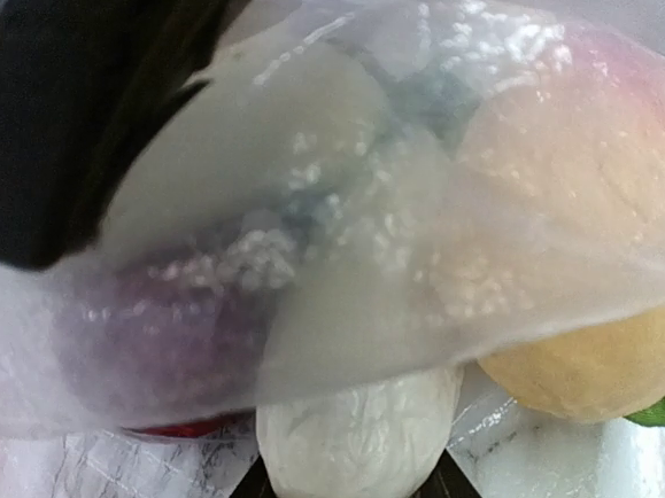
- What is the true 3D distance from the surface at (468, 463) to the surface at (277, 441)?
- 5.9cm
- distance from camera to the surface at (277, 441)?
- 7.0cm
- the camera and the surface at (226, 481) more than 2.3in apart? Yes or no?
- yes
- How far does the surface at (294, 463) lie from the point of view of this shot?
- 6.7cm
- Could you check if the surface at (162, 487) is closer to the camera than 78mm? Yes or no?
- no
